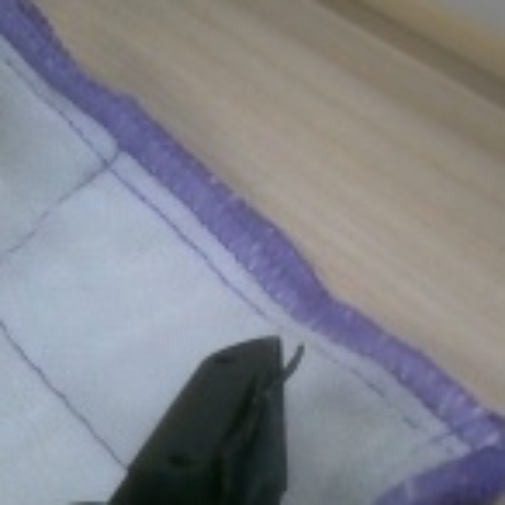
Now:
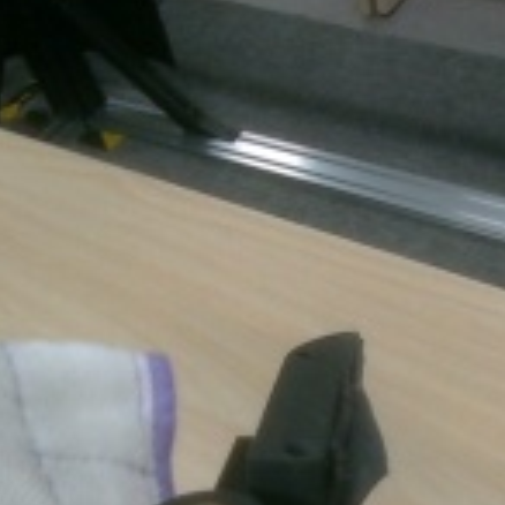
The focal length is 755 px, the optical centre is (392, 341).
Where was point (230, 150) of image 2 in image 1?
out of view
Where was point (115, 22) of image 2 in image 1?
out of view
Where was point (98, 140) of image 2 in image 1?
out of view
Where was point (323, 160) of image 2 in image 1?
out of view
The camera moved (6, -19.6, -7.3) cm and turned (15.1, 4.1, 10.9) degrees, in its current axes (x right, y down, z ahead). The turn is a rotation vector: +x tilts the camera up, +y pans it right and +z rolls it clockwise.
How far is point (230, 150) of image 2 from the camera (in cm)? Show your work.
In image 1: out of view, so can't triangulate
Depth by eye ~ 142.1 cm
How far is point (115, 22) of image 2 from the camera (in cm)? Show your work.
In image 1: out of view, so can't triangulate
Depth by eye ~ 139.2 cm
